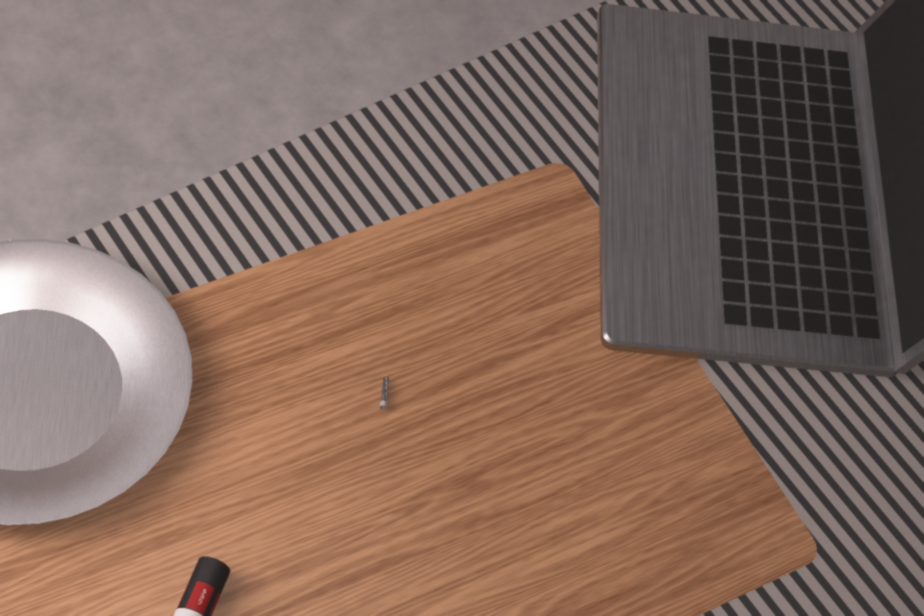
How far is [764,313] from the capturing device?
1.22m

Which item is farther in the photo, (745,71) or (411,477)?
(745,71)

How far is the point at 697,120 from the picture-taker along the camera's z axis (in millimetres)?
1302

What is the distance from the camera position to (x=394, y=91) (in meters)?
2.28

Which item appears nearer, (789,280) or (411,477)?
(411,477)

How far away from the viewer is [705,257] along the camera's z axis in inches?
48.64

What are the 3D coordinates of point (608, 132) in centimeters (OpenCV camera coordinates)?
(10.8, -13.0, 128.5)

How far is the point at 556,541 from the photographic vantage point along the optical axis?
1.11 metres

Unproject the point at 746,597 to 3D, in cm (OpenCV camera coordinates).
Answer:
(18.2, 18.5, 111.1)

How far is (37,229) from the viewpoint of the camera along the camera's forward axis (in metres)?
2.09

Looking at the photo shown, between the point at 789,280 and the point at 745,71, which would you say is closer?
the point at 789,280

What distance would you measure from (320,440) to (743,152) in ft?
1.30

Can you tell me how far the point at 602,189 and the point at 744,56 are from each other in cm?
18.0

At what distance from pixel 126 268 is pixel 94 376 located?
78mm

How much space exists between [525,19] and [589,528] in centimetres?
136.2

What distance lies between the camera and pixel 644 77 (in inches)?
51.91

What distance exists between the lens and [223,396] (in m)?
1.14
